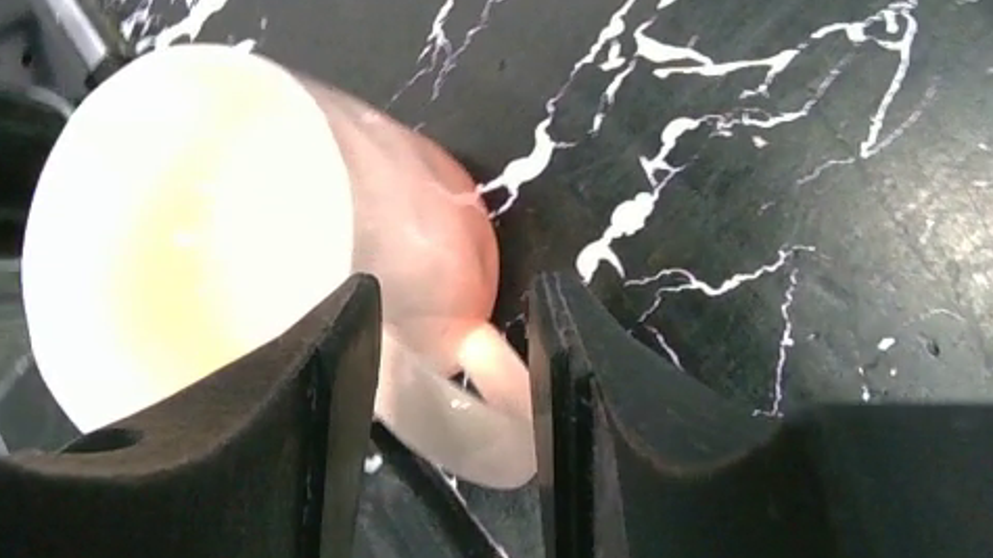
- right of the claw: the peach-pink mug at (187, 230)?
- No.
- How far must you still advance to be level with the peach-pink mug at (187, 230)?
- 1.6 in.
